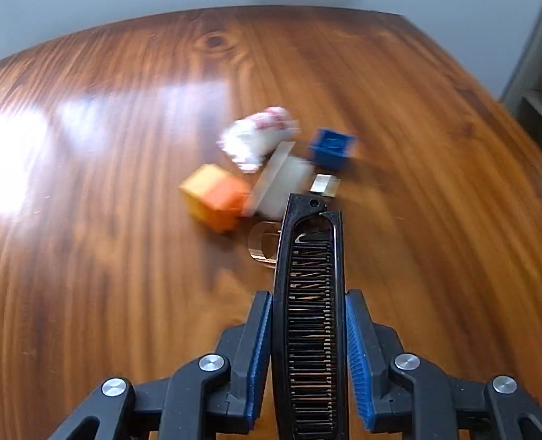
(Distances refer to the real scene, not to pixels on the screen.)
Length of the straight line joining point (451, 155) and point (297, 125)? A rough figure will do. roughly 18 centimeters
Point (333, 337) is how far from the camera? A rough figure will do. The depth is 11 centimeters.
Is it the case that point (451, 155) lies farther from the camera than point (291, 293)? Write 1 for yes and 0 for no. 1
